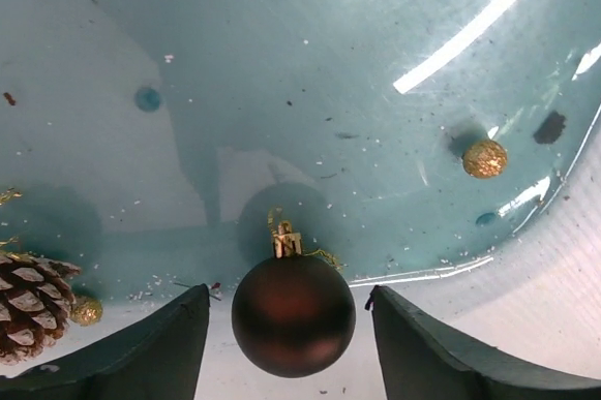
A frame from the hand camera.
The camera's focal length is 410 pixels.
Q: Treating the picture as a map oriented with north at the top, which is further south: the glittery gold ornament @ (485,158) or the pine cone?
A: the pine cone
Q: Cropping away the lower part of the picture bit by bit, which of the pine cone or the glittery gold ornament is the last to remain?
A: the glittery gold ornament
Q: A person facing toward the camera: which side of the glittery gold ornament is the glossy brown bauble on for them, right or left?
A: right
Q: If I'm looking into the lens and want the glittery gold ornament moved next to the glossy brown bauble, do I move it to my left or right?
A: right
